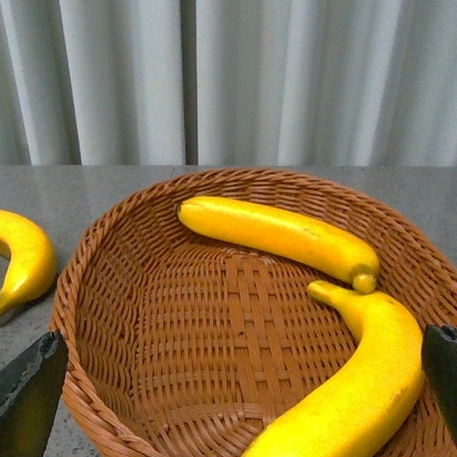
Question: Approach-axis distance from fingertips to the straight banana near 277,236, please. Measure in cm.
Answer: 25.4

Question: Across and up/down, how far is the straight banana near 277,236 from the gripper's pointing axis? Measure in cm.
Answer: right by 6.2, then down by 11.7

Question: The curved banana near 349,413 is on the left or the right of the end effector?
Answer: right

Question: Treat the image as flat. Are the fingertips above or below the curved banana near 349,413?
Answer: Above

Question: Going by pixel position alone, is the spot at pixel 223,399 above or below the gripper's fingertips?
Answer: Below

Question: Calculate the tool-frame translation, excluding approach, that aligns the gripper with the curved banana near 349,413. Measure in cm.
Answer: right by 6.8, then down by 11.2

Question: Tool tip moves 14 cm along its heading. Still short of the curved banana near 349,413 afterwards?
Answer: No

